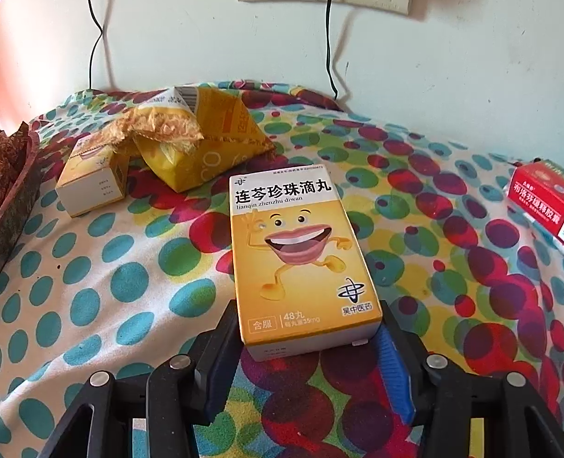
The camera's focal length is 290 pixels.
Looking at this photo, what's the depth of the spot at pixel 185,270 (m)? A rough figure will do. 0.15 m
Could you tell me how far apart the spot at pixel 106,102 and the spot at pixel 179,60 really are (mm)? 146 mm
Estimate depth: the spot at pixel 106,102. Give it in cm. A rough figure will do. 35 cm
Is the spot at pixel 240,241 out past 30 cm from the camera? No
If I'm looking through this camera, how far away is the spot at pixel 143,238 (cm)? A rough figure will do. 17 cm
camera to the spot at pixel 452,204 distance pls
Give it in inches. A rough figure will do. 7 in
